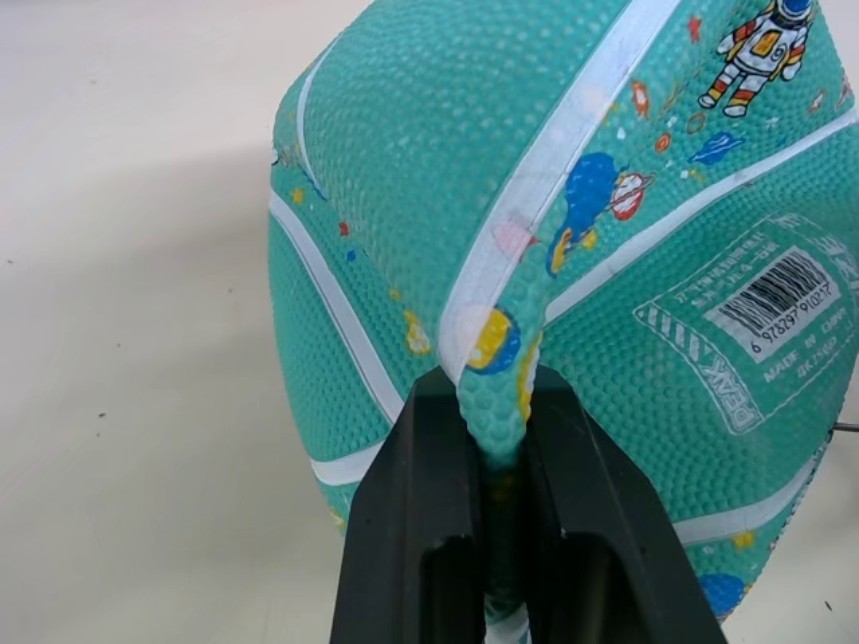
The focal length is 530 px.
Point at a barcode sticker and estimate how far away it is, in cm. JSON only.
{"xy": [792, 291], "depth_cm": 12.9}
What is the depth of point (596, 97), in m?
0.076
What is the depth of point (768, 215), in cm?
14.6
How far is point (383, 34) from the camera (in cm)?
10.2
